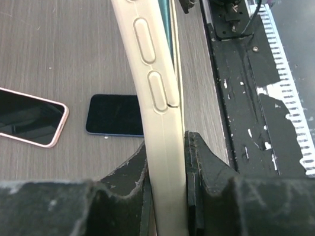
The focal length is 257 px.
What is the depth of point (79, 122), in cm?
42.6
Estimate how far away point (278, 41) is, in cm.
47.5
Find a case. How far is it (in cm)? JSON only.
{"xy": [157, 81], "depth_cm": 8.1}
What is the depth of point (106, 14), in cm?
50.6
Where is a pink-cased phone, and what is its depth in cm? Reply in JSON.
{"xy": [19, 116], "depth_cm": 42.3}
